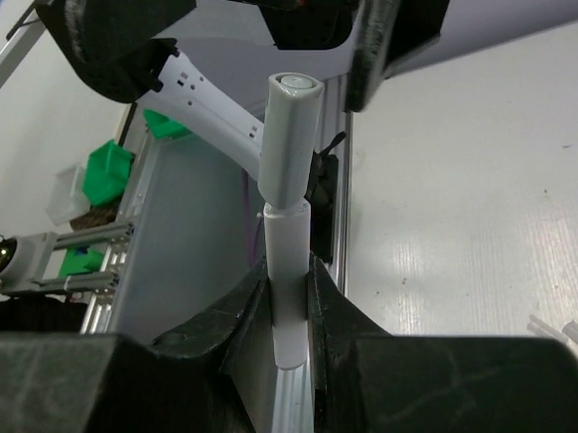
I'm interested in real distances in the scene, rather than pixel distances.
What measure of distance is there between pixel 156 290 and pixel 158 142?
41.4 cm

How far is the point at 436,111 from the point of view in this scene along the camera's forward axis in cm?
63.3

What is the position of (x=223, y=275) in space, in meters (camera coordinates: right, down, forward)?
(-0.115, 0.105, 0.700)

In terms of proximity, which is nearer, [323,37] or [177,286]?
[323,37]

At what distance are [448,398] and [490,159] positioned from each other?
59.7 centimetres

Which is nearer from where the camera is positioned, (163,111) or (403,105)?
(163,111)

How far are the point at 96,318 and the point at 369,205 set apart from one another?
61.0cm

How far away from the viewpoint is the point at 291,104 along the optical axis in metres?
0.084

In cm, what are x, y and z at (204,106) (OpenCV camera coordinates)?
(-9.8, -12.7, 45.3)

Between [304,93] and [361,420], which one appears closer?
[361,420]

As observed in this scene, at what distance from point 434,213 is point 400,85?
0.887 ft

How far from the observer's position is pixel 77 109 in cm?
212.8

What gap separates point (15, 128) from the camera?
1.854 meters

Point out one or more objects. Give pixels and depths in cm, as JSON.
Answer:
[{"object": "grey cap", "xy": [289, 130], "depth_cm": 8.8}, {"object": "white pen", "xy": [286, 241], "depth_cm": 11.1}]

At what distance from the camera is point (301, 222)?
0.108 meters

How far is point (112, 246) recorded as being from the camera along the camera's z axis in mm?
904

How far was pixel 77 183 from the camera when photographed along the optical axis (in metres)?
1.232

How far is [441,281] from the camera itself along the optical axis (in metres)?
0.510
